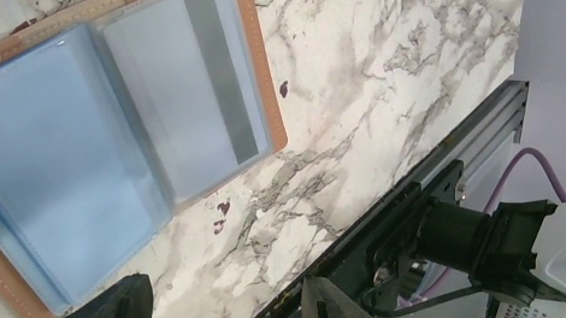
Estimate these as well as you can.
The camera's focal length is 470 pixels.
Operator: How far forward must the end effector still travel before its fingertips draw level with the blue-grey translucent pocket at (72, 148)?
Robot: About 5.6 centimetres.
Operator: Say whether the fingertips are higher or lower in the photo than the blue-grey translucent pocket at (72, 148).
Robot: Lower.
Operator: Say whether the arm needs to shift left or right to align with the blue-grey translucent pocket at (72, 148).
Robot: Left.
